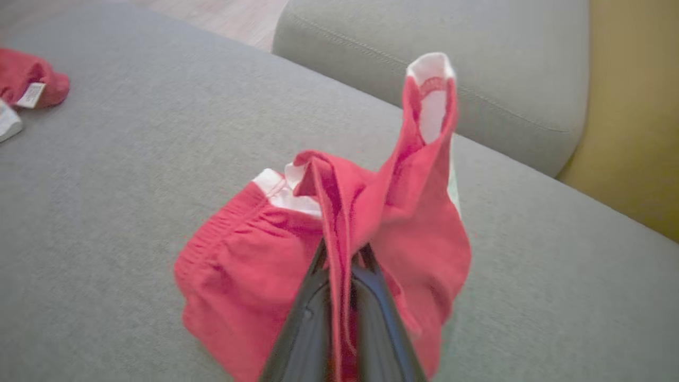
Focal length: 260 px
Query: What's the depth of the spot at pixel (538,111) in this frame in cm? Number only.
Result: 37
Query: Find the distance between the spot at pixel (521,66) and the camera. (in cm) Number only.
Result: 38
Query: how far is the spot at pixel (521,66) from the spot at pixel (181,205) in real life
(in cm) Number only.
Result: 49
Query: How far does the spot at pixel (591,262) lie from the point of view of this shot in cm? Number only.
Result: 22
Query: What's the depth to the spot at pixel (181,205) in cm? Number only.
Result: 25
